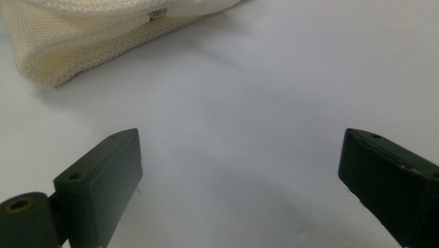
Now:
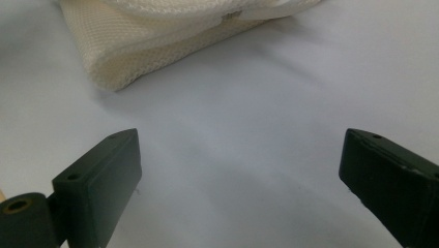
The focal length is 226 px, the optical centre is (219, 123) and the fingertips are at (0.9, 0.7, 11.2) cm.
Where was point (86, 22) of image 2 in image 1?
[19, 22]
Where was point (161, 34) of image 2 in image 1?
[90, 32]
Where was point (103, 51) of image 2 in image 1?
[33, 48]
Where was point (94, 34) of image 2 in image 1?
[25, 33]
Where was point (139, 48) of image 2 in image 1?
[71, 45]
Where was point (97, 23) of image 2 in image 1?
[29, 22]
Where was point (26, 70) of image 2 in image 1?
out of view
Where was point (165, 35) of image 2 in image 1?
[95, 33]
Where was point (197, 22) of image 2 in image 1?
[125, 19]
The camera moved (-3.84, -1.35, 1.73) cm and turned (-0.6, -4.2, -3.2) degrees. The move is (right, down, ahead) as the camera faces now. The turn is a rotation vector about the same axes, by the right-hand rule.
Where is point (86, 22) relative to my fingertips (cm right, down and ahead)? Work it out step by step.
In image 1: (19, 22)
Lens distortion: small
Corrected for the turn = (19, 22) rotated by (0.6, 4.2, 3.2) degrees = (51, 15)
Shift in x = 51 - 86 = -35 px
Pixels from centre = 51 - 219 = -168 px
Depth = (focal length * move right - pixels from centre * move ahead) / shift = (226 * (-3.84) - (-168) * 1.73) / (-35) = (-867.84 - (-290.64)) / (-35) = -577.2 / (-35) = 16.5 cm
Right of the camera ≈ -9.8 cm
Down from the camera ≈ -7.5 cm
From the fingertips = (right, down, depth) - fingertips = (-9.8, -7.5, 16.5) - (0.9, 0.7, 11.2) = (-10.7, -8.2, 5.3) cm
Between the fingers? no
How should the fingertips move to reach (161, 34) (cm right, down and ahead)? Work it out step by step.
In image 1: (90, 32)
Lens distortion: small
Corrected for the turn = (90, 32) rotated by (0.6, 4.2, 3.2) degrees = (116, 26)
Shift in x = 116 - 161 = -45 px
Pixels from centre = 116 - 219 = -103 px
Depth = (focal length * move right - pixels from centre * move ahead) / shift = (226 * (-3.84) - (-103) * 1.73) / (-45) = (-867.84 - (-178.19)) / (-45) = -689.65 / (-45) = 15.3 cm
Right of the camera = (x - centre x) * depth / focal length = (161 - 219) * 15.3 / 226 = -3.9 cm
Down from the camera = (y - centre y) * depth / focal length = (34 - 123) * 15.3 / 226 = -6.0 cm
From the fingertips = (right, down, depth) - fingertips = (-3.9, -6.0, 15.3) - (0.9, 0.7, 11.2) = (-4.8, -6.7, 4.1) cm
Between the fingers? no
